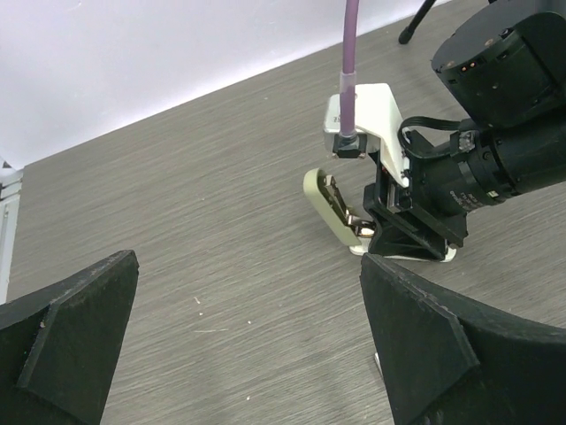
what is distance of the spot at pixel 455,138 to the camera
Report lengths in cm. Looks like 29.0 cm.
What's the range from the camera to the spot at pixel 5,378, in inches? About 2.6 in.
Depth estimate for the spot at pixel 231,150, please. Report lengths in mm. The depth is 549 mm.
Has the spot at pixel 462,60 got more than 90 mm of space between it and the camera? Yep.
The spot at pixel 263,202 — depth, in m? I'd say 0.483 m.
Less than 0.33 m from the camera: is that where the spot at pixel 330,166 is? Nope.
